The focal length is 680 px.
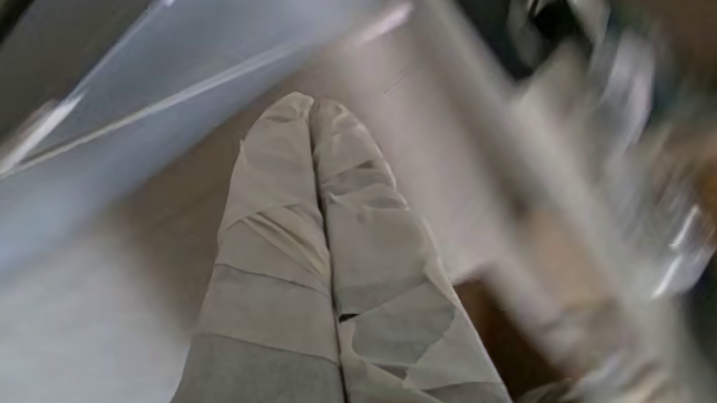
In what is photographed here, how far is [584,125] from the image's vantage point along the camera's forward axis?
1085 mm

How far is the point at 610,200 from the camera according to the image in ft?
3.37

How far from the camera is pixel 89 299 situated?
1315mm

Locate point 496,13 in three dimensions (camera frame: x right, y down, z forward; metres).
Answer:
(0.190, -0.267, 0.988)

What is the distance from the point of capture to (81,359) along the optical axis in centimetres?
125.8

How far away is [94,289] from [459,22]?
2.905 feet

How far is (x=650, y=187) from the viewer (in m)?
1.03

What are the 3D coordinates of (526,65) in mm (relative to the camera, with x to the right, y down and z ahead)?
(229, -192, 988)

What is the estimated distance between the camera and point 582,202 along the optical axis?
0.97 metres

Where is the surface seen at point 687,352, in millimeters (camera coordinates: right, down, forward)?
(430, 199, 999)

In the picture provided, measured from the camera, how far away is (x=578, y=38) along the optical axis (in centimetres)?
105.3

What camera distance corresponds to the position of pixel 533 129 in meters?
0.96

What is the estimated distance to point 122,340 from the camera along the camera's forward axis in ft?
4.38
